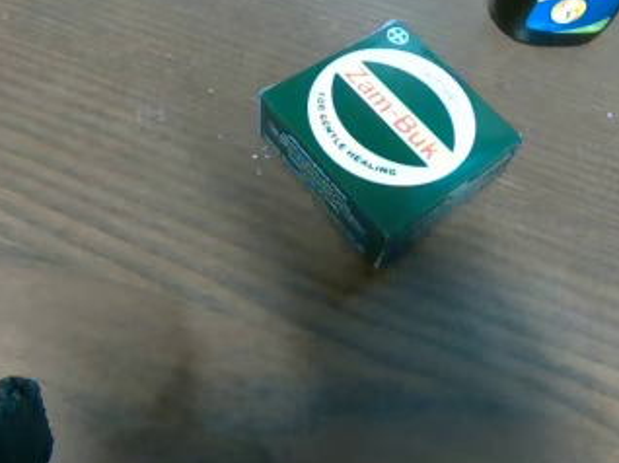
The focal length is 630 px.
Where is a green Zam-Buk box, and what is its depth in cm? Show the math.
Pixel: (380, 127)
Edge pixels: (329, 58), (451, 209)
Apparent span = sqrt((451 - 329)^2 + (209 - 58)^2) = 194 px
Real span ≈ 6.6 cm
Depth = focal length * real span / apparent span = 630 * 6.6 / 194 = 21.4 cm
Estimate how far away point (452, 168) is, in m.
0.20
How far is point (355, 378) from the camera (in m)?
0.19
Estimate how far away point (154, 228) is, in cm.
20.7
